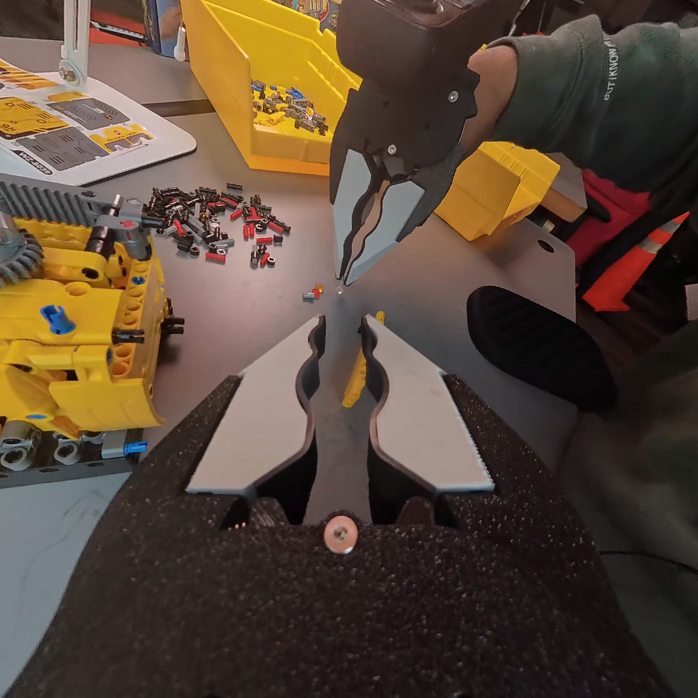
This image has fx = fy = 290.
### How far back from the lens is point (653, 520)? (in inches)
6.8 inches.

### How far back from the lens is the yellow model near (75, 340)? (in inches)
3.6 inches.

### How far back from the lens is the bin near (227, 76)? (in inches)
12.7 inches.

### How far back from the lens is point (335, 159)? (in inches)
8.6 inches.

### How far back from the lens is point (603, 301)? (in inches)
80.5 inches.

